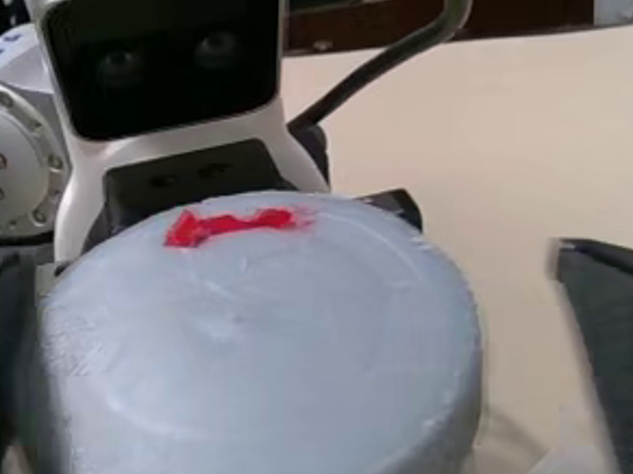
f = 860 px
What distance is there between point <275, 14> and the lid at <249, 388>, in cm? 8.5
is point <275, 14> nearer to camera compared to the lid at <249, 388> no
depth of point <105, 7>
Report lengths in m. 0.135
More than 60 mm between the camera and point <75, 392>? yes
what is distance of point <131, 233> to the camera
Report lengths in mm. 107
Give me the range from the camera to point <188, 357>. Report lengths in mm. 88
